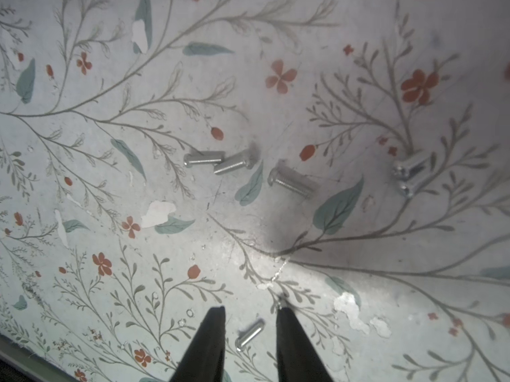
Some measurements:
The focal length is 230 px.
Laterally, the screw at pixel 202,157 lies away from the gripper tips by 28 millimetres to the left.
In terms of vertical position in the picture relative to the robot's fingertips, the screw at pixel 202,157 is further up.
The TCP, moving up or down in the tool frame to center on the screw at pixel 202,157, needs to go 47 millimetres up.
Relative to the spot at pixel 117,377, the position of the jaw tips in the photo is higher.
